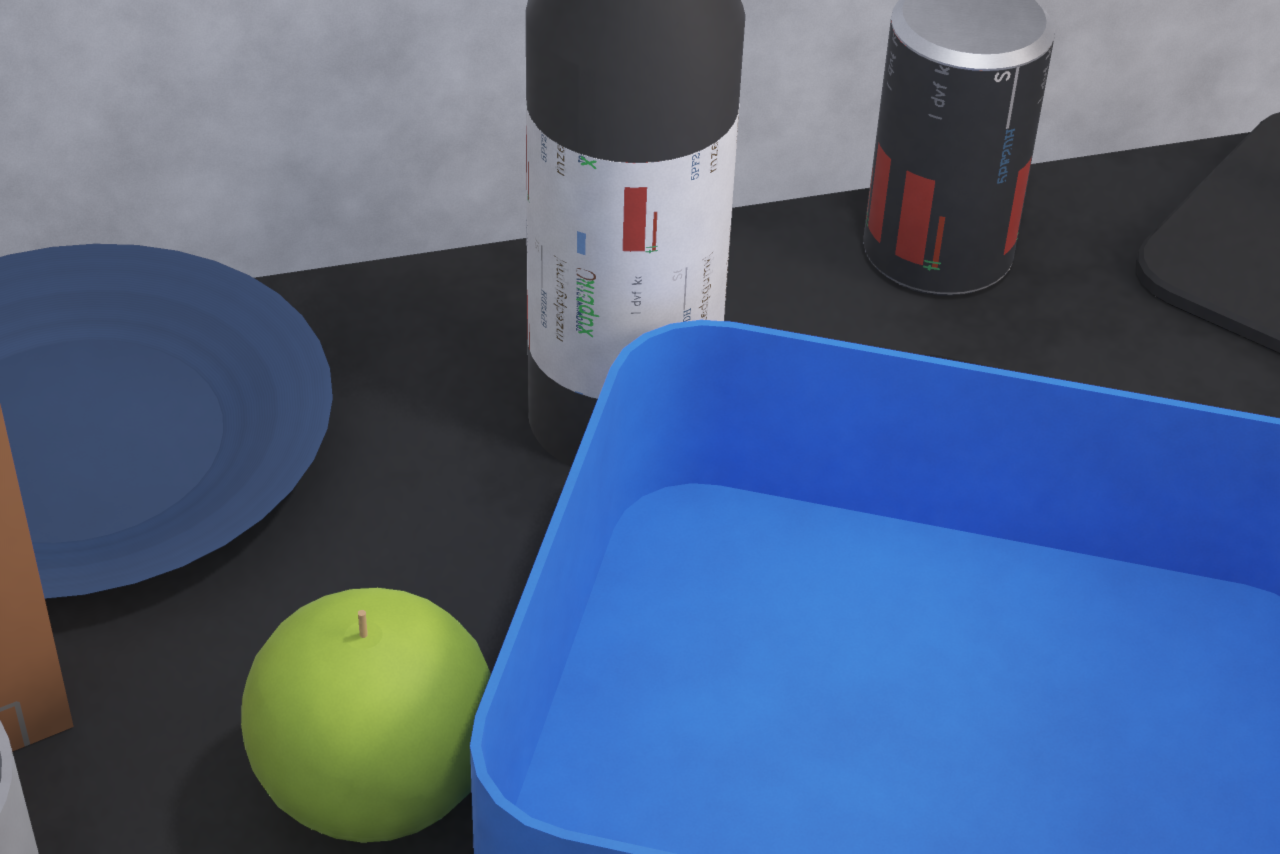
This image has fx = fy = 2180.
Prompt: Depth to the can near (955, 140), please.
Response: 0.879 metres or so.

Prompt: Depth to pixel (1250, 431), please.
Response: 0.764 metres or so.

Prompt: Depth to pixel (428, 250), please.
Response: 1.231 metres or so.

Prompt: Depth to pixel (870, 455), please.
Response: 0.813 metres or so.

Prompt: Depth to pixel (1003, 808), please.
Response: 0.731 metres or so.

Prompt: Depth to pixel (717, 789), please.
Response: 0.733 metres or so.

Prompt: Tell me which of pixel (743, 2) and pixel (14, 378) sits nearer to the lens.
Response: Pretty sure it's pixel (14, 378).

Prompt: Can you estimate how far the can near (955, 140) is from pixel (428, 250)?
Response: I get 0.431 metres.

